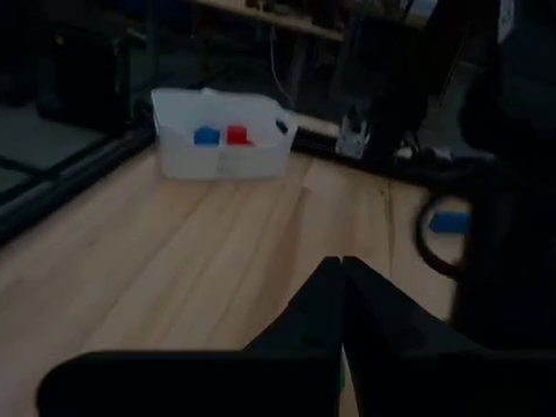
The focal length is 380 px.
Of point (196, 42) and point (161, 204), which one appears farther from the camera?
point (196, 42)

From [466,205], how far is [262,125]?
0.377 m

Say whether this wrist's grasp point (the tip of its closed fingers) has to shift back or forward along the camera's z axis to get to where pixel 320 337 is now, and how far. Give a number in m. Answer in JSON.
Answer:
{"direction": "back", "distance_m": 0.047}

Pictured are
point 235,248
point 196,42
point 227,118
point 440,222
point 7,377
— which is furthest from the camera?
point 196,42

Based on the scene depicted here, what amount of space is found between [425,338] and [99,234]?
42.2cm

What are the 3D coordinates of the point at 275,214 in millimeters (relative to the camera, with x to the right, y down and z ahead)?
(-3, 9, 505)

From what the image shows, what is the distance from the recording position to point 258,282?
15.74 inches

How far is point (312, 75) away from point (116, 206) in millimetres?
2893

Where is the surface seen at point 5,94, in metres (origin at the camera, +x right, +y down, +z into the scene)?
(-1.645, -0.691, 2.410)

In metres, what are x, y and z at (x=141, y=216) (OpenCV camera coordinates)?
(-0.160, 0.009, 0.458)

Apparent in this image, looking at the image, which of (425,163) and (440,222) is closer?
(440,222)

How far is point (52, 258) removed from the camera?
382mm

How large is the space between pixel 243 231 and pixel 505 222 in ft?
1.027

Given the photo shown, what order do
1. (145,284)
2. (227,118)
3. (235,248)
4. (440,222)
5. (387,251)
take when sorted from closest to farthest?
(145,284), (235,248), (387,251), (440,222), (227,118)

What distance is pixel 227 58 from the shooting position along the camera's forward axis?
3.599 m

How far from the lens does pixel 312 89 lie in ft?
10.376

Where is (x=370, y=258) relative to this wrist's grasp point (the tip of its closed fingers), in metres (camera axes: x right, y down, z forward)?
(0.097, 0.043, 0.356)

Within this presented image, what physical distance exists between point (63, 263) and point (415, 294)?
37.2 cm

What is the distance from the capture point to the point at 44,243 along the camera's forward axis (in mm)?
396

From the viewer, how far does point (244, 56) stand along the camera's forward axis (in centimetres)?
352.7

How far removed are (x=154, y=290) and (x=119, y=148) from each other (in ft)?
0.882

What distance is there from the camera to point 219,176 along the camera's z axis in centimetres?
54.4

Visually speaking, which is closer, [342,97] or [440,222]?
[440,222]

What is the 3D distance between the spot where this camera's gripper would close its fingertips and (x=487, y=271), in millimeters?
138

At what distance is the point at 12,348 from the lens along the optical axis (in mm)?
302

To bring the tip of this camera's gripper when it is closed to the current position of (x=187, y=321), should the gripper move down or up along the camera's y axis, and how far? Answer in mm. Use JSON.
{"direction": "down", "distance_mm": 82}

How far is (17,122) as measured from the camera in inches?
89.34
